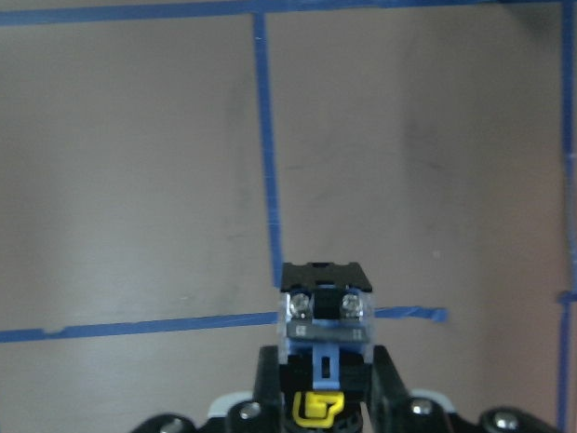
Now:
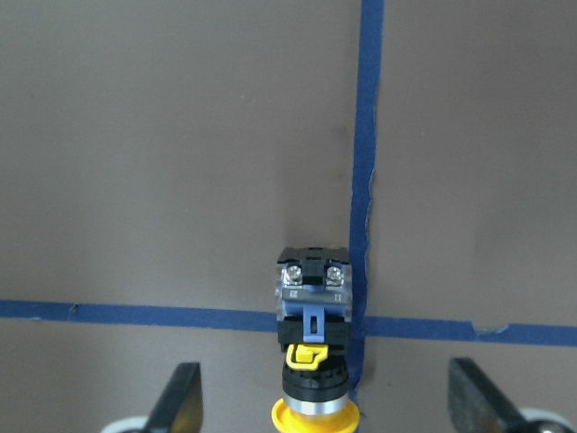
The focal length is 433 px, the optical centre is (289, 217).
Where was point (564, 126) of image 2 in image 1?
[69, 211]
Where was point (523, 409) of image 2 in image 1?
[84, 373]
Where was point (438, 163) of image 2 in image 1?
[3, 238]
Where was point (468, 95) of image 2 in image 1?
[11, 198]
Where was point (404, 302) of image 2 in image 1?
[1, 319]
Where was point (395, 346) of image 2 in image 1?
[2, 346]
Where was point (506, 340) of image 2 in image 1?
[65, 334]
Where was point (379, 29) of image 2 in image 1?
out of view
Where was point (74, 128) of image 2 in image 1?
out of view
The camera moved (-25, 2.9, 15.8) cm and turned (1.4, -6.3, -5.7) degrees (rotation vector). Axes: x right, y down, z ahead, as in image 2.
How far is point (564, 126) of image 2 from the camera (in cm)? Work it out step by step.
In image 1: (69, 211)
Lens distortion: small
With the camera's turn undone = (69, 211) rotated by (-1.4, 6.3, 5.7) degrees = (127, 203)
Parallax in x = 127 - 564 = -437 px
Pixels from centre = 127 - 289 = -162 px
Depth = (focal length × move right - pixels from centre × move ahead) / parallax = (433 × (-25) - (-162) × 15.8) / (-437) = (-10825 - (-2559.6)) / (-437) = -8265.4 / (-437) = 18.9 cm
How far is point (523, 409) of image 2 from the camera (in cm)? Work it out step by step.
In image 1: (84, 373)
Lens distortion: small
With the camera's turn undone = (84, 373) rotated by (-1.4, 6.3, 5.7) degrees = (124, 359)
Parallax in x = 124 - 523 = -399 px
Pixels from centre = 124 - 289 = -165 px
Depth = (focal length × move right - pixels from centre × move ahead) / parallax = (433 × (-25) - (-165) × 15.8) / (-399) = (-10825 - (-2607)) / (-399) = -8218 / (-399) = 20.6 cm
